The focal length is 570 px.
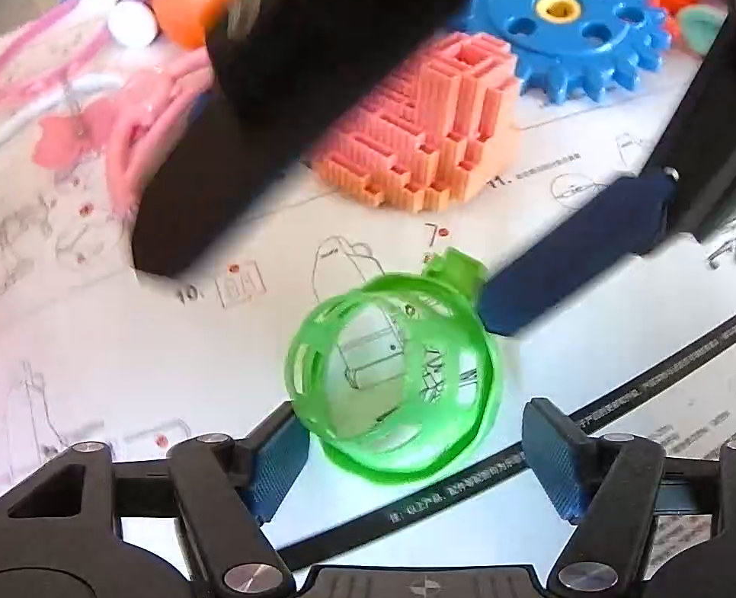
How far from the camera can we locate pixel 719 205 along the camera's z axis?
101 mm

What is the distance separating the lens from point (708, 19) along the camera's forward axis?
0.263 m

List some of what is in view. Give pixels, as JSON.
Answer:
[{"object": "green lattice ball", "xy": [395, 372]}, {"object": "printed instruction sheet", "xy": [671, 253]}]

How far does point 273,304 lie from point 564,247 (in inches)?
4.70

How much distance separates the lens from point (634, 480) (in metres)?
0.082

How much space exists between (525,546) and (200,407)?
11.3 centimetres

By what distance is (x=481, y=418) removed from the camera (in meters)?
0.154

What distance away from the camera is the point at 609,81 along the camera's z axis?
26.6 cm

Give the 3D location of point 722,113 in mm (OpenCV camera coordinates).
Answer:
(68, -36, 91)

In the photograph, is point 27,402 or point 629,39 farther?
point 629,39

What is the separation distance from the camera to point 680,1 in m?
0.282

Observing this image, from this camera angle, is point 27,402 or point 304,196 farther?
point 304,196

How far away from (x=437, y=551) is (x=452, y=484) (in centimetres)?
2.2

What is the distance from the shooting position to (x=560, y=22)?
262 millimetres

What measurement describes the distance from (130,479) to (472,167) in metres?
0.164

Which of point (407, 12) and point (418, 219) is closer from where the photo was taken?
point (407, 12)

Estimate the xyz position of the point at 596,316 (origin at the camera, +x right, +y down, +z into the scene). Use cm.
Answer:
(8.2, 0.7, 19.4)

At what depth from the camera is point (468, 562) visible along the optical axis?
0.153 metres
